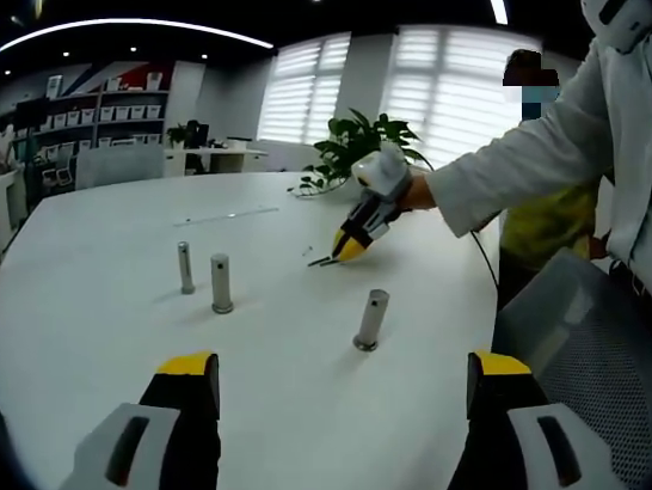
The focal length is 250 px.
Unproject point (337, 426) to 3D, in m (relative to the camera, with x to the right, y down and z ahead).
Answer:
(0.007, 0.138, 0.156)

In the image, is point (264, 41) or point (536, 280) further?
point (264, 41)

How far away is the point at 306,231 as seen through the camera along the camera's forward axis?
21.71 inches

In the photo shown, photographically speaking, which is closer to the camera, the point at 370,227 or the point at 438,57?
the point at 370,227

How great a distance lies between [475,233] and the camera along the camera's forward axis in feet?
2.77

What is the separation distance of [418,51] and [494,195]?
2.80 metres

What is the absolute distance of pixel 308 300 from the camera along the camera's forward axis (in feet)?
1.02

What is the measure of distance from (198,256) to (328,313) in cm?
22.6

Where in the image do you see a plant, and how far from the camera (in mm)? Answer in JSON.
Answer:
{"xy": [351, 146], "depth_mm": 879}

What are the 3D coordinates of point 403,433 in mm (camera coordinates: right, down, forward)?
(58, 149, 151)

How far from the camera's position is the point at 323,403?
0.17 metres

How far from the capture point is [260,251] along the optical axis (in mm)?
421

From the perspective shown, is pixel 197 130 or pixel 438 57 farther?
pixel 197 130

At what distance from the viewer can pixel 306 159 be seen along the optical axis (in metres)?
3.37

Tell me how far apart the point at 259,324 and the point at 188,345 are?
8.2cm

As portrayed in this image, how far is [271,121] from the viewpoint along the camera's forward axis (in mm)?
3768

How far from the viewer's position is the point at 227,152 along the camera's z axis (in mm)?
2993

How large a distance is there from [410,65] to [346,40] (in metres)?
1.12
